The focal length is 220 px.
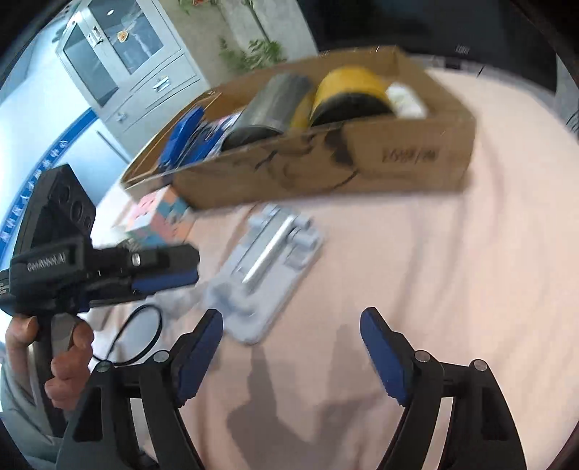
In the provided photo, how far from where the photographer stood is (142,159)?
0.30 meters

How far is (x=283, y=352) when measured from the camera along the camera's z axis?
0.17 meters

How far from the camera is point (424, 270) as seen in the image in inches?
6.42

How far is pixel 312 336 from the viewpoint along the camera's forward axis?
0.17 metres

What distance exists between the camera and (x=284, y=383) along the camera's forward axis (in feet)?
0.51

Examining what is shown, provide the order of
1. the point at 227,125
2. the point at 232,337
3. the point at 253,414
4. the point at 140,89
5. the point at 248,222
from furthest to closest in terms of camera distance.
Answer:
the point at 140,89, the point at 227,125, the point at 248,222, the point at 232,337, the point at 253,414

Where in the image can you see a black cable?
(137, 336)

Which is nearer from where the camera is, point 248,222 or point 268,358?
point 268,358

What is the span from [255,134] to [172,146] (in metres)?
0.14

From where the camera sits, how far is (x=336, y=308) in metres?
0.17

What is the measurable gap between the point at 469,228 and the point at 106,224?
693 mm

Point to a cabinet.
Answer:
[126, 65]

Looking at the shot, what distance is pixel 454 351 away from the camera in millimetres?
123

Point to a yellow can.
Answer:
(347, 90)

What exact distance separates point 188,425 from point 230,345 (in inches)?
4.06

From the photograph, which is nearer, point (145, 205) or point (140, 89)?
point (145, 205)

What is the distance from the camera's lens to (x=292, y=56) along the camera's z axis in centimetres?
82.3

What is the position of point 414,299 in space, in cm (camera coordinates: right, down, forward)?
(10.0, 4.0, 15.6)

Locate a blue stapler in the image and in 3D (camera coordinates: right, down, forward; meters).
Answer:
(181, 139), at (-0.151, -0.154, 0.261)

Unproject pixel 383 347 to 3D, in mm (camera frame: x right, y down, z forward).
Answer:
(39, 41, 80)

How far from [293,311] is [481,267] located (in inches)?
6.91
